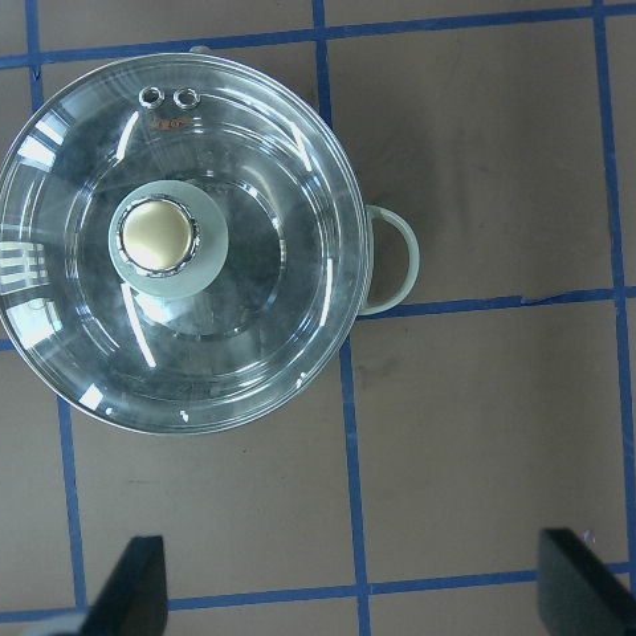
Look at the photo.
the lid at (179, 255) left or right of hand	left
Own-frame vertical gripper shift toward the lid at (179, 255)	up
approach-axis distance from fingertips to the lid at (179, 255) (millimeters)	173
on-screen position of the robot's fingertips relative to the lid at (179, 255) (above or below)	below
